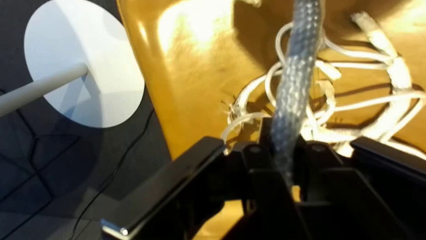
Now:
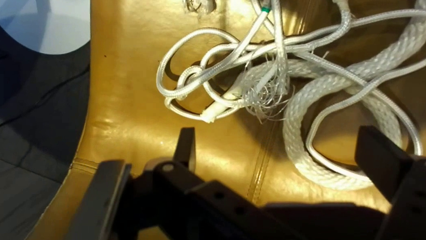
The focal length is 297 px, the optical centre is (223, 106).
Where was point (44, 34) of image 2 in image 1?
[102, 112]
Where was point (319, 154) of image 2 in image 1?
hidden
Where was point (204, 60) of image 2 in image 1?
hidden
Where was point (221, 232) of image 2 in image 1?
on the gripper
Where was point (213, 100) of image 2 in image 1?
hidden
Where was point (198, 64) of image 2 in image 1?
hidden
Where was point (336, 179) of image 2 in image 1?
hidden
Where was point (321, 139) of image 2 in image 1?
hidden
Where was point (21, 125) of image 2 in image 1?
[108, 189]
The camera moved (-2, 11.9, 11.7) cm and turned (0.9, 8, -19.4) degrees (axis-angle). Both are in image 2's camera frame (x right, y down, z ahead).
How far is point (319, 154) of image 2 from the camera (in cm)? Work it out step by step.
Match in image 1: hidden, so can't triangulate
Depth ≈ 29.9 cm
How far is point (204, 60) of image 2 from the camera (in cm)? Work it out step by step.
Match in image 1: hidden, so can't triangulate
Depth ≈ 29.7 cm
